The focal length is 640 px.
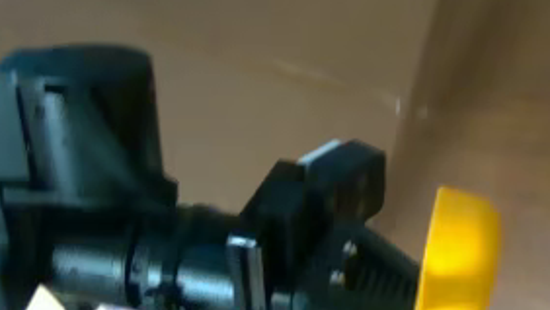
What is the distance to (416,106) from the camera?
0.933m

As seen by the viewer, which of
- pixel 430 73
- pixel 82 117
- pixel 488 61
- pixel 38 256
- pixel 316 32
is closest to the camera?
pixel 82 117

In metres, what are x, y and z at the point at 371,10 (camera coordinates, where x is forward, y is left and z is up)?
(0.976, -0.151, 0.221)

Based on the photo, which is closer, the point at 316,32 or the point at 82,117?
the point at 82,117

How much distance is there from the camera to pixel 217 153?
969mm

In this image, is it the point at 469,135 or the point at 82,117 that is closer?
the point at 82,117

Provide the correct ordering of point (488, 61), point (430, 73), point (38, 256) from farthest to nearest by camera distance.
point (430, 73) → point (488, 61) → point (38, 256)

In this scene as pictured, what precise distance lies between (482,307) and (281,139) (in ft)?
2.424

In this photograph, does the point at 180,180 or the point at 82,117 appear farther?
the point at 180,180

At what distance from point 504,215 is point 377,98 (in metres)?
0.433

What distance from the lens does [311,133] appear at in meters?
0.978

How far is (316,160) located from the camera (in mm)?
336

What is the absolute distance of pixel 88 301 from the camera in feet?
1.053

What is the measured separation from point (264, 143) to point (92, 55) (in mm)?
678

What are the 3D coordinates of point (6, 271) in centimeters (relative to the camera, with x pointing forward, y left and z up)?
(30.1, 11.6, -5.2)

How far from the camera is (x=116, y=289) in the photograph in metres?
0.305

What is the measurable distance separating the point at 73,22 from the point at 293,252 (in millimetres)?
757

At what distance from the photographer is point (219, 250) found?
0.952 ft

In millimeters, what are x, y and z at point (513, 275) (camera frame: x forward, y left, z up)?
(534, -212, -108)

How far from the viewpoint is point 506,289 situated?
1.768 ft

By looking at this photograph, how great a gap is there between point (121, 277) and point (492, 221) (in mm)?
168

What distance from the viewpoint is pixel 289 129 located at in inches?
38.40

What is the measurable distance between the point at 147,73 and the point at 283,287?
11.0cm
